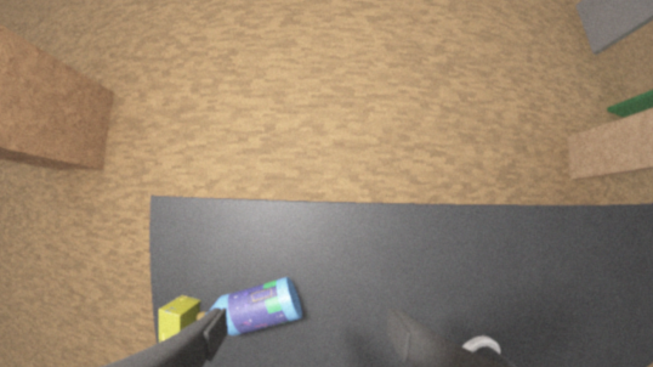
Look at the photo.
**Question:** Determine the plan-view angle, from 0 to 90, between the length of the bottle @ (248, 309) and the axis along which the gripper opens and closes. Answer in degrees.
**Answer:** 19 degrees

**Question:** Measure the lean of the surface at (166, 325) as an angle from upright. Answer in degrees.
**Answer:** 90 degrees

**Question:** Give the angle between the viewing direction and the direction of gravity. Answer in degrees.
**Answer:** 5 degrees

